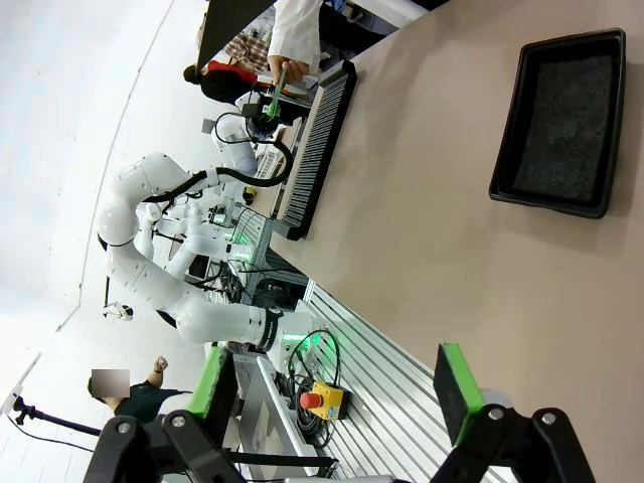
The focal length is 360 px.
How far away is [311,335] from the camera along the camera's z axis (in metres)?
0.997

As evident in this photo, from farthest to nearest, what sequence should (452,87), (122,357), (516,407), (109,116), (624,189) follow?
(109,116), (122,357), (452,87), (516,407), (624,189)

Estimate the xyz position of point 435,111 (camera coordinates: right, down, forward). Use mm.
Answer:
(174, -217, 520)

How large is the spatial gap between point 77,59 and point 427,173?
557.9 centimetres

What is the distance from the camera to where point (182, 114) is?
4.723 meters

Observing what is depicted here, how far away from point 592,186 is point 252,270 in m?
1.900

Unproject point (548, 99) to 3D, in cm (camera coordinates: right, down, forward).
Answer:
(23.6, -15.7, 30.4)

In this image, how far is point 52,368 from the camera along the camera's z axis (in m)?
3.013

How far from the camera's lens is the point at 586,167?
25.5 centimetres

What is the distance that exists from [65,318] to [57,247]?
1.121 metres

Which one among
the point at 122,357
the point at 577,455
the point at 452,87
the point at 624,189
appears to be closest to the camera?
the point at 577,455

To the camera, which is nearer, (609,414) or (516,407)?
(609,414)

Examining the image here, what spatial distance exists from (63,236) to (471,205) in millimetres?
5766

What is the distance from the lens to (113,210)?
73.8cm

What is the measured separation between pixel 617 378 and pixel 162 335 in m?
5.553

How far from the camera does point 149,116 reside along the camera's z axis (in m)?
4.537

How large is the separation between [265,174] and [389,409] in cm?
188.4

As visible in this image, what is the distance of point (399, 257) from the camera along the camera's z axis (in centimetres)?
52.0

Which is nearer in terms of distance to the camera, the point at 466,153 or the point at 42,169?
the point at 466,153

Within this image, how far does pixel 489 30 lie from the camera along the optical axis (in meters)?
0.428

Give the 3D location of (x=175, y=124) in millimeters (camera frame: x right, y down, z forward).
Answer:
(-2137, -1813, 4725)

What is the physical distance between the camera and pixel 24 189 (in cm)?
400.5

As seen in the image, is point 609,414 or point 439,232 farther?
point 439,232
